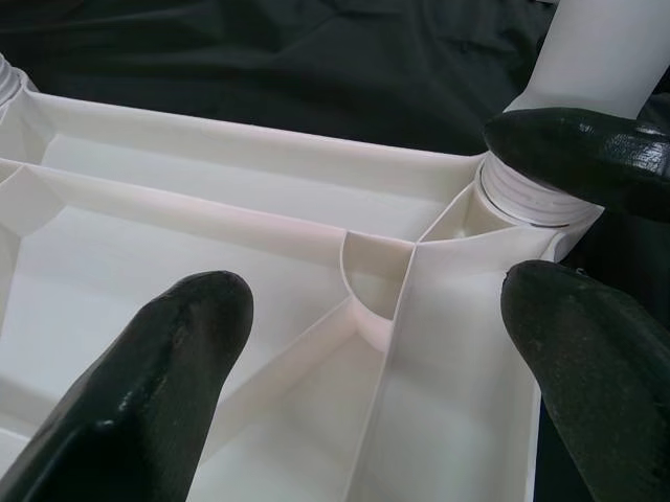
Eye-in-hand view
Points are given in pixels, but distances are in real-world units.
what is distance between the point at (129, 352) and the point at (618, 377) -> ~2.9 in
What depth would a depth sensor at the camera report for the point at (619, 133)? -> ~4.8 in
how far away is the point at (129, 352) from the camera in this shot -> ~2.4 in
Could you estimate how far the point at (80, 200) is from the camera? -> ~9.1 in
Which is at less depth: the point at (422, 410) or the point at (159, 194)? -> the point at (422, 410)
